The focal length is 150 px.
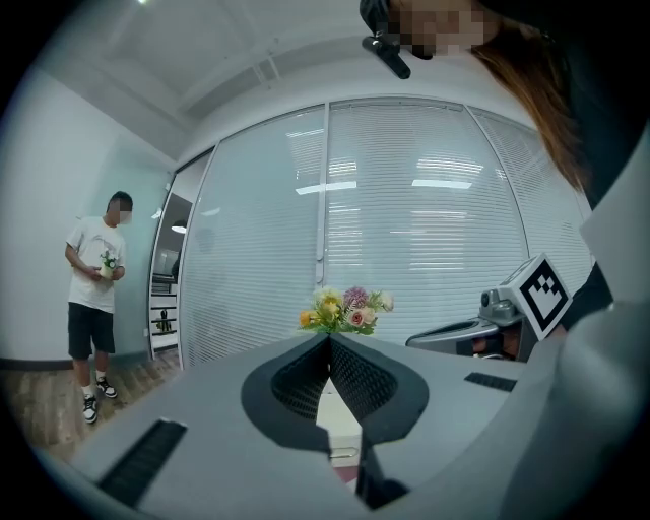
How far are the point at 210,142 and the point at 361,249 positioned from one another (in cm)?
183.1

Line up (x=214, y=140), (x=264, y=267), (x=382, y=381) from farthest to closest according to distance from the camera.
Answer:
1. (x=214, y=140)
2. (x=264, y=267)
3. (x=382, y=381)

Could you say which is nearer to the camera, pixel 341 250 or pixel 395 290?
pixel 395 290

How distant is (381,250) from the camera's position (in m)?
0.61

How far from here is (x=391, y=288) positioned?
577mm

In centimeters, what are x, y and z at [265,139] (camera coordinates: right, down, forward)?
(-44.6, -89.4, 91.9)

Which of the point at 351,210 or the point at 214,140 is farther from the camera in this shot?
the point at 214,140

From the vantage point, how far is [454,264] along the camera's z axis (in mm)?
529

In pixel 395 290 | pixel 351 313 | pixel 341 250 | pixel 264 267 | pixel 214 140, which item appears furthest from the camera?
pixel 214 140

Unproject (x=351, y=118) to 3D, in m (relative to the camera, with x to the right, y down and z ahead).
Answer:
(0.167, -0.921, 0.775)

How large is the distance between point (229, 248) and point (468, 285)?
1.22m

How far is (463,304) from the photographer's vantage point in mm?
493

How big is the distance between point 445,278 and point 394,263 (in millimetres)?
225

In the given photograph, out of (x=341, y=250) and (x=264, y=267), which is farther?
(x=264, y=267)

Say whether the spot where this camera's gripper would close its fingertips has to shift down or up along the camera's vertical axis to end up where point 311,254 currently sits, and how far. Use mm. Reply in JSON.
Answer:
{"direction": "up", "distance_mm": 80}

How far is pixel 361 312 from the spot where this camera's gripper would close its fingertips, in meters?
0.26

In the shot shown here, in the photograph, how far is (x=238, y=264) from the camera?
772 millimetres

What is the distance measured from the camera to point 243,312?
0.72 meters

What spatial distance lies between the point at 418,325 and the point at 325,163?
2.927 feet

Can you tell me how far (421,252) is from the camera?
0.57 m

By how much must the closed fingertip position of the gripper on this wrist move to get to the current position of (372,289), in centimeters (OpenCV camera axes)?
(17.6, 6.5, 48.2)

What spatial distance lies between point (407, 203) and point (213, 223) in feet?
3.76

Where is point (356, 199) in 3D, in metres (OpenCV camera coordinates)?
(0.143, -0.280, 0.672)

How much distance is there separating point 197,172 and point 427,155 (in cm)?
209.2

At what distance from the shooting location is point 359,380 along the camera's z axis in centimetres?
6.9

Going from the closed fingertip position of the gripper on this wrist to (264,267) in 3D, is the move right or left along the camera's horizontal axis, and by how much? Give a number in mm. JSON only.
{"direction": "left", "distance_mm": 312}

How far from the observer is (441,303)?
0.52 meters
